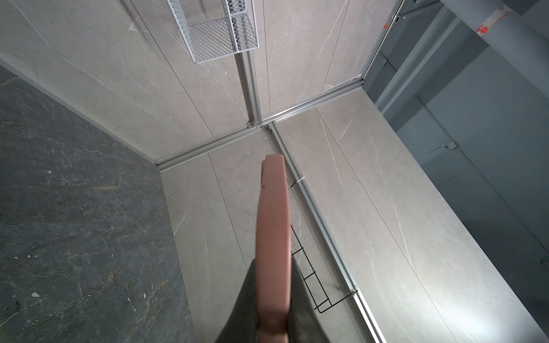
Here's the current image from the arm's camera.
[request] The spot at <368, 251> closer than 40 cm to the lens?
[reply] No
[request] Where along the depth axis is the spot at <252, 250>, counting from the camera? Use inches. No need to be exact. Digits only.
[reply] 27
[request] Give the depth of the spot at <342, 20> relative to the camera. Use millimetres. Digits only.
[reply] 576
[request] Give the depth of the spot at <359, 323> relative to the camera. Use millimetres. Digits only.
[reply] 586
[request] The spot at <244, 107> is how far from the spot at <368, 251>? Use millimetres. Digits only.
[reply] 651
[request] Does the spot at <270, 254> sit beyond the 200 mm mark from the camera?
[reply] No
